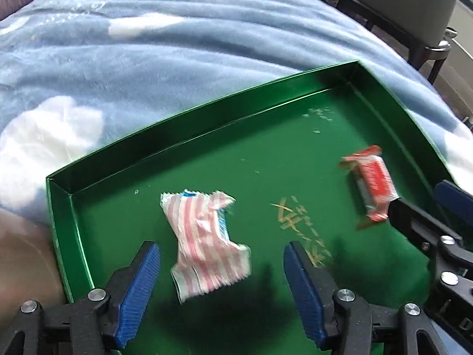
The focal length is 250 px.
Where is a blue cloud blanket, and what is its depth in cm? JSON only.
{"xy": [122, 56], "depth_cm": 23.6}
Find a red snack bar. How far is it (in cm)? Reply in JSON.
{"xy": [371, 183], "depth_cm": 15.8}
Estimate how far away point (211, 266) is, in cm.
13.8
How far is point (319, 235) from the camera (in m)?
0.16
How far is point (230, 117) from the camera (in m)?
0.19
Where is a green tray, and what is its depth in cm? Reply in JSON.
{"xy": [146, 149], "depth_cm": 17.9}
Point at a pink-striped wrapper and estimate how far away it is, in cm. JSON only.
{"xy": [204, 253], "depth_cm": 13.8}
